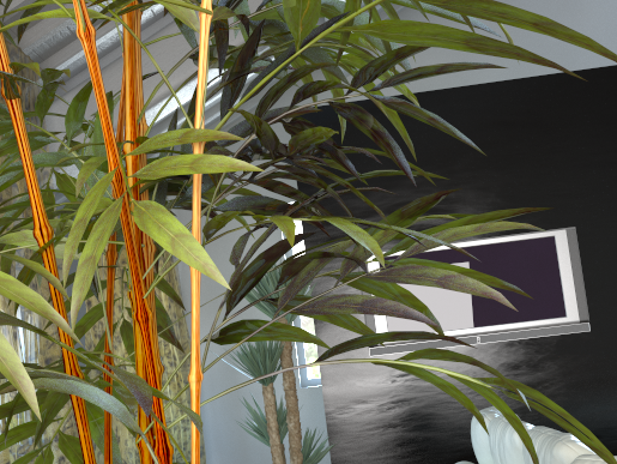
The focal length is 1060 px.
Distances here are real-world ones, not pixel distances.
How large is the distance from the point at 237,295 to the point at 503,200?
225 inches

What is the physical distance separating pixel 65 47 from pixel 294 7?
16.1 feet

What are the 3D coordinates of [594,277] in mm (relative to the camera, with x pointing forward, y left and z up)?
(6604, -1744, -279)

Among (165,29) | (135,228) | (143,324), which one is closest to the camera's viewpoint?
(143,324)

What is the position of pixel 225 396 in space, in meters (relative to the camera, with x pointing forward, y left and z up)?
(8.28, 0.65, -1.29)

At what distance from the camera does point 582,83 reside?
22.1 ft

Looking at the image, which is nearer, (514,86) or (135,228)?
(135,228)

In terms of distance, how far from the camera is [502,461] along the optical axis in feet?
9.10

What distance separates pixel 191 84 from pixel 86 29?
14.5 ft

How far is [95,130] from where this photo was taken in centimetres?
118

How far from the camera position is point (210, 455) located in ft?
27.0

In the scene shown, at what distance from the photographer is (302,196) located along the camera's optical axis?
1026mm

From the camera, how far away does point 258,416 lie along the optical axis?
5404 millimetres

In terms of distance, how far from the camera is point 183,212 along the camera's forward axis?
27.8 ft

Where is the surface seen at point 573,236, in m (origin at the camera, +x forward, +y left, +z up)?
(6.59, -1.61, -0.03)

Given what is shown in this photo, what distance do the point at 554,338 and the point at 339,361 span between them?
224 inches

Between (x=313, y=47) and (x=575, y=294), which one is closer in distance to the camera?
(x=313, y=47)

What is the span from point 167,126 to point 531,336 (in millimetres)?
2931

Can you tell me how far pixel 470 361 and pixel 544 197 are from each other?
581cm

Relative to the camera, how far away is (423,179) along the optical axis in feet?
22.0

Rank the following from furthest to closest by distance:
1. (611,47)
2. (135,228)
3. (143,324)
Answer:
(611,47)
(135,228)
(143,324)

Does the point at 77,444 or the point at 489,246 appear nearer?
the point at 77,444

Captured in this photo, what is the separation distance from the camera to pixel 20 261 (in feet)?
2.81
